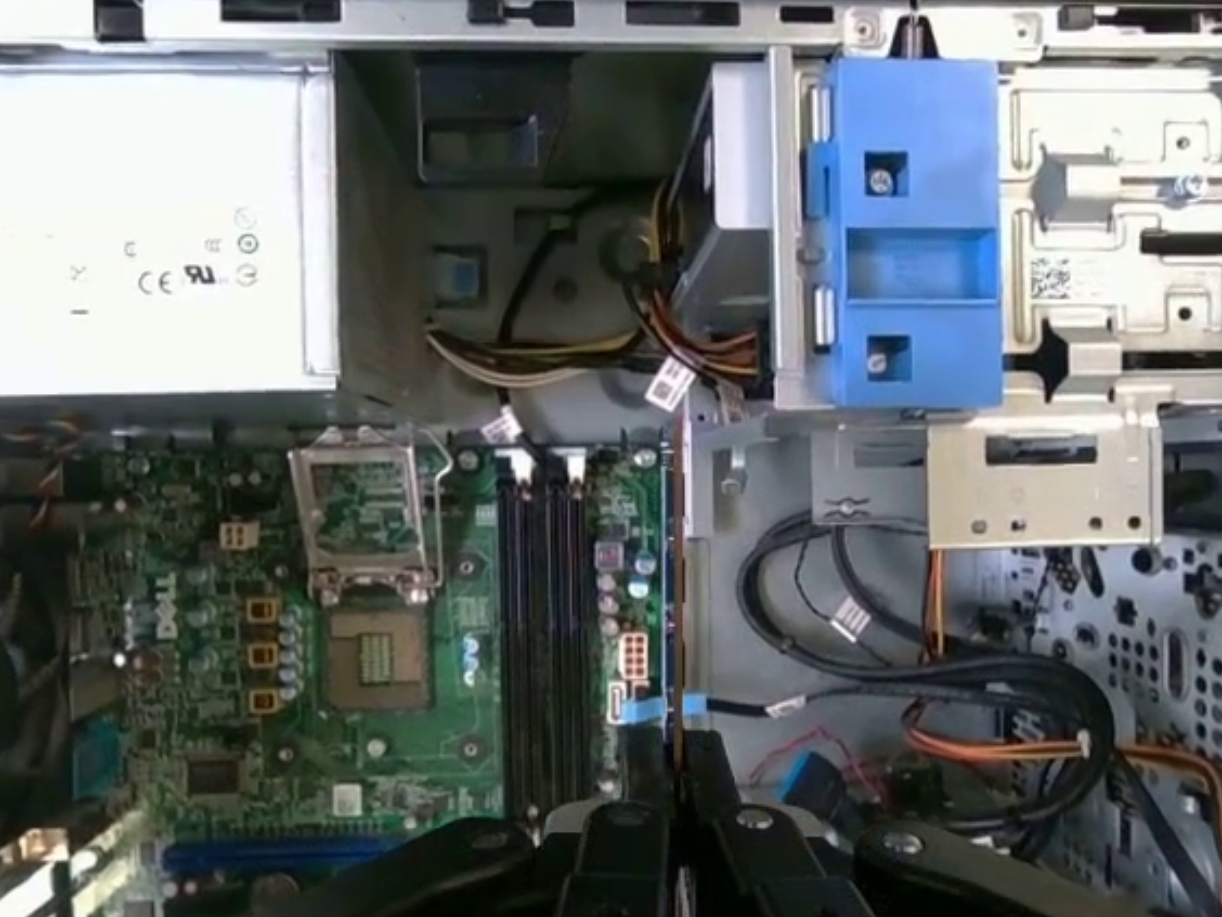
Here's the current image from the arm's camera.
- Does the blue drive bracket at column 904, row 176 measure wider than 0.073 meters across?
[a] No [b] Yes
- [a] No
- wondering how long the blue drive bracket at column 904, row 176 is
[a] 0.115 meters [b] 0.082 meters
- [b] 0.082 meters
